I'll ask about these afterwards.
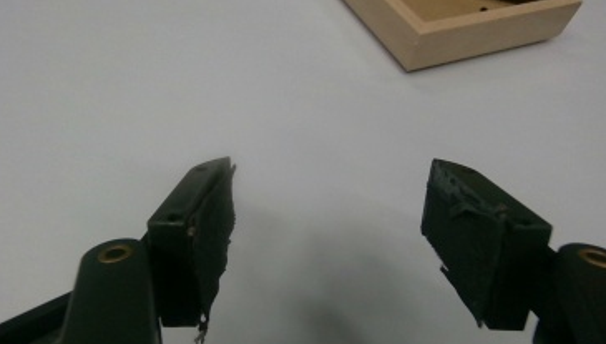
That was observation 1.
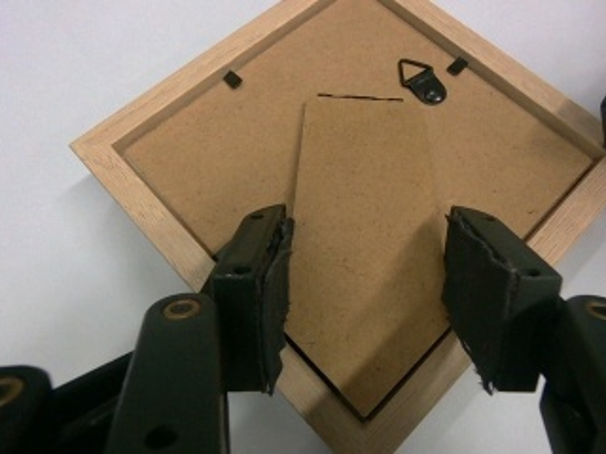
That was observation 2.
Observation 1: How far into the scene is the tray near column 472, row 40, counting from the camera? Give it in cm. About 21.5 centimeters
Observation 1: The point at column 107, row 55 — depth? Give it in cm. About 21.7 centimeters
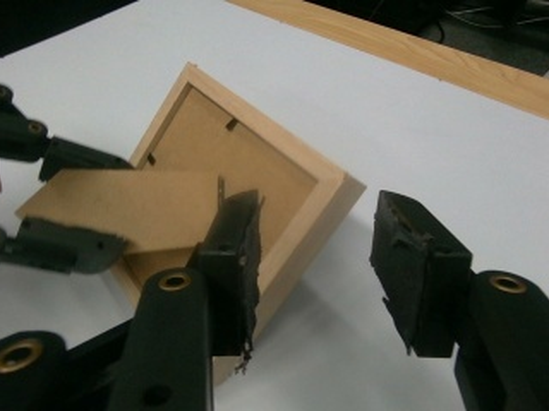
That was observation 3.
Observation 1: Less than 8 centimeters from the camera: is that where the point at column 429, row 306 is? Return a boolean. False
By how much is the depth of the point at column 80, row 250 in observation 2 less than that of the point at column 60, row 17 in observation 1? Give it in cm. 9.4 centimeters
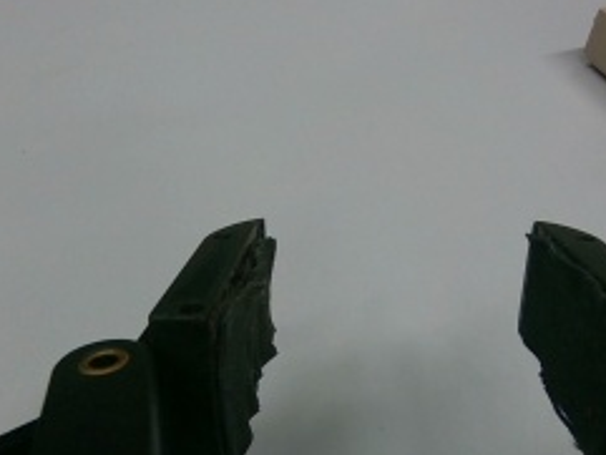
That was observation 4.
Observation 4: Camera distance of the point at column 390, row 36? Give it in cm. About 30.8 centimeters
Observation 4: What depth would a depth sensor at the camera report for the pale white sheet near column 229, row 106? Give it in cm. About 26.7 centimeters
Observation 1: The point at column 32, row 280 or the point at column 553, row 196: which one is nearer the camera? The point at column 32, row 280
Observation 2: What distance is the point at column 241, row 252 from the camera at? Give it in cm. About 7.7 centimeters
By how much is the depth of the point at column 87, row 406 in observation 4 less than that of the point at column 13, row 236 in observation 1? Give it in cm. 8.0 centimeters
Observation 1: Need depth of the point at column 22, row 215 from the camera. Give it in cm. About 15.1 centimeters
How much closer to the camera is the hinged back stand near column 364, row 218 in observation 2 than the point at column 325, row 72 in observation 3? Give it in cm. 25.1 centimeters
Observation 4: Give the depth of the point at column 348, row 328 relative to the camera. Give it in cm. About 18.1 centimeters
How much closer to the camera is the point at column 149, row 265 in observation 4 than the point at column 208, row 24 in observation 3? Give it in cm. 24.0 centimeters
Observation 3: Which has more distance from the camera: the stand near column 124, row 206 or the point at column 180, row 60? The point at column 180, row 60
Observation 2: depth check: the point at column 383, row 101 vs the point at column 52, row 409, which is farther The point at column 383, row 101
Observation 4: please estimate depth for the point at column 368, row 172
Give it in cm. About 23.3 centimeters
